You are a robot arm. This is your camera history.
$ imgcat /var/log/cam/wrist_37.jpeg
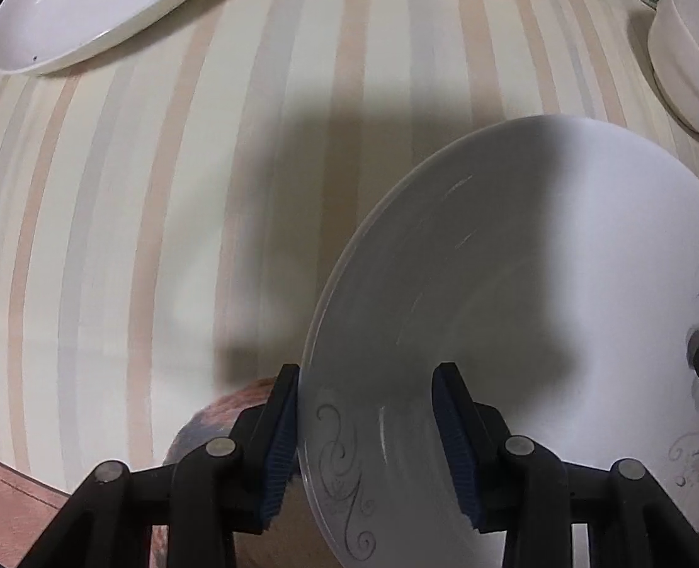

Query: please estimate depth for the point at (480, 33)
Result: 195 millimetres
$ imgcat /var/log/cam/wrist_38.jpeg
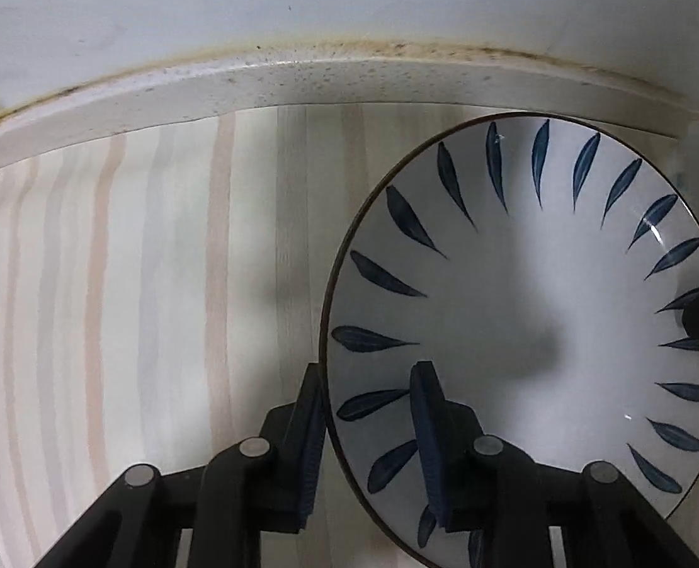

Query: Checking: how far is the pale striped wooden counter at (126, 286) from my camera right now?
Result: 223 millimetres
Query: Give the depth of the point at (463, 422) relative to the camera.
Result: 85 millimetres
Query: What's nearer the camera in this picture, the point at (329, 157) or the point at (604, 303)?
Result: the point at (604, 303)
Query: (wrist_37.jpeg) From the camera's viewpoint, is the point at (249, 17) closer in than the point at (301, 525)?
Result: nope
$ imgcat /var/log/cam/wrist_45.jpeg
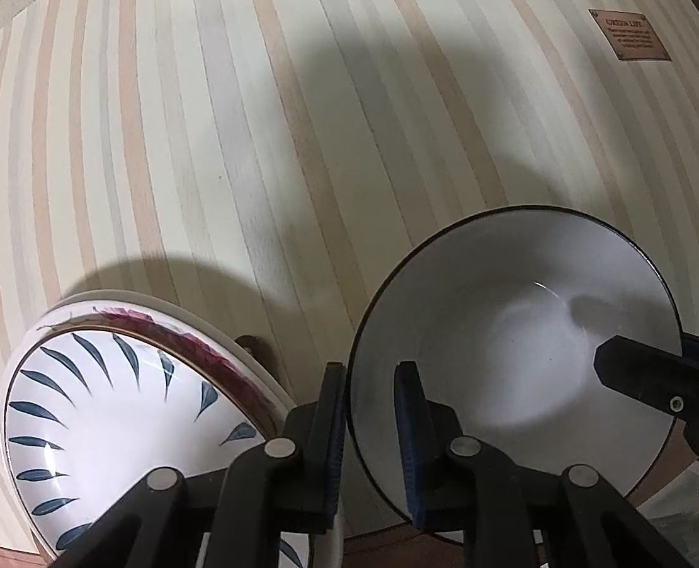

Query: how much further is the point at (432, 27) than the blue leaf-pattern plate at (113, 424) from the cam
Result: 33 millimetres
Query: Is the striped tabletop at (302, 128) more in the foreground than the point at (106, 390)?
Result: nope
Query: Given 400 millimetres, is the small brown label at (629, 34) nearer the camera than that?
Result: yep
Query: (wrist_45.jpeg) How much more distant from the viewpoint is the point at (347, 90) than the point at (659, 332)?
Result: 93 millimetres
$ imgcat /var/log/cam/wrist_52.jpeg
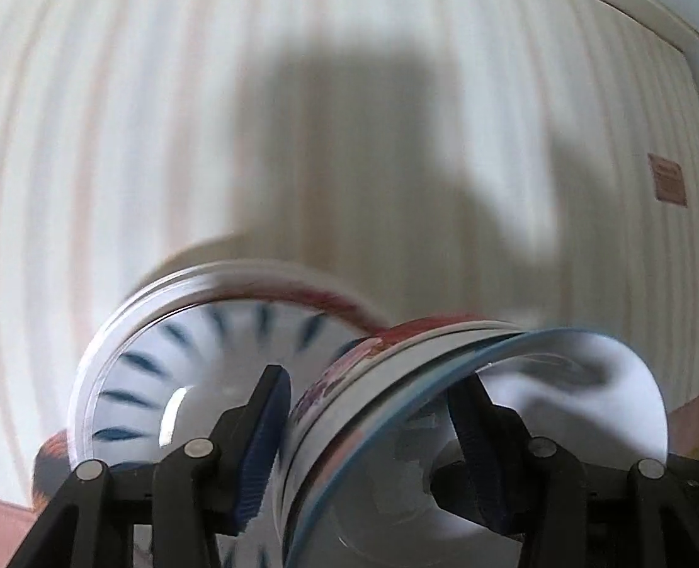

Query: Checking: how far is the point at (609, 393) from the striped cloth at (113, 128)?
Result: 276 millimetres
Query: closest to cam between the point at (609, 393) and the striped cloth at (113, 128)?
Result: the point at (609, 393)
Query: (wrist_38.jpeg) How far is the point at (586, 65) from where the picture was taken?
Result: 220 millimetres
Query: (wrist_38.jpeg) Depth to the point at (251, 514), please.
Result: 63 millimetres
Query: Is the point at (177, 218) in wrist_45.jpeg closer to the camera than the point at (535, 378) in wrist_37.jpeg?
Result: nope
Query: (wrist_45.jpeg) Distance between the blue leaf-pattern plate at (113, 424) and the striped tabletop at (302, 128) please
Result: 188 millimetres
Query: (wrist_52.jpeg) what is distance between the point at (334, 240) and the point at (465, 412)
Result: 145 millimetres
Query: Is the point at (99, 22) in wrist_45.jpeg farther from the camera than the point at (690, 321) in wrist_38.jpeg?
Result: yep
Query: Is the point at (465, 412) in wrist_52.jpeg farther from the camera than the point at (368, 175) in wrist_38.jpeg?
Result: nope
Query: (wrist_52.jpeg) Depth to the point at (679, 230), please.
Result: 300 millimetres
